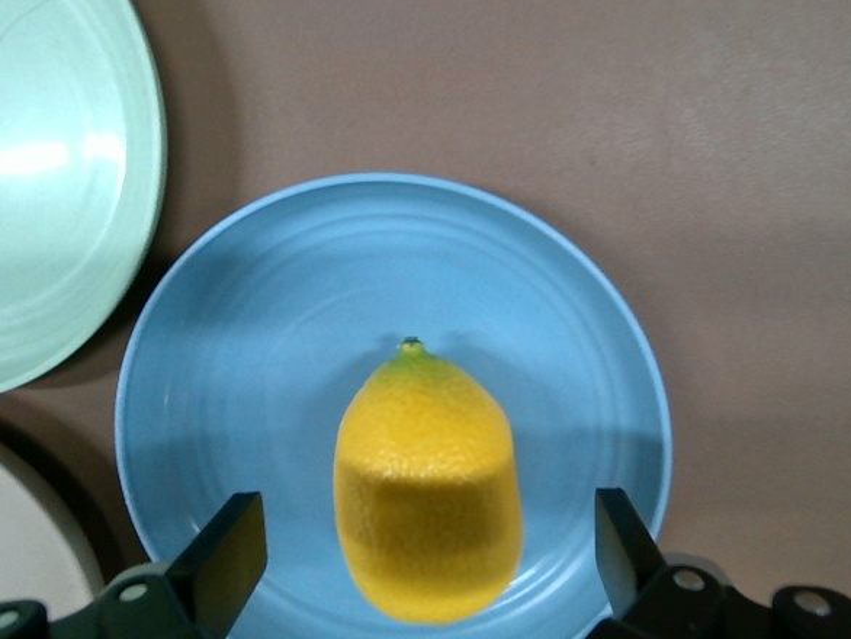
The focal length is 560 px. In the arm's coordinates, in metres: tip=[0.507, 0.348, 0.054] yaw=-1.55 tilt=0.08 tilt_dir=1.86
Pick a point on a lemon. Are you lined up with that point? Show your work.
Lemon: at (426, 488)
Where the gripper would land: (431, 497)
Gap right in the image ~ -0.001 m
Gap up in the image ~ 0.006 m
Image right, in the arm's axes = (cos(yaw), sin(yaw)) = (cos(-1.55), sin(-1.55)) = (0.021, -1.000)
Image up, in the arm's axes = (-sin(yaw), cos(yaw)) = (1.000, 0.021)
Move = gap right * image right + gap up * image up = -0.001 * (0.021, -1.000) + 0.006 * (1.000, 0.021) = (0.006, 0.001) m
New position = tip + move = (0.507, 0.348) + (0.006, 0.001) = (0.513, 0.349) m
Length of the move = sqrt(0.006**2 + 0.001**2) = 0.006 m
Lined up (within 0.02 m)? 0.006 < 0.02, so yes
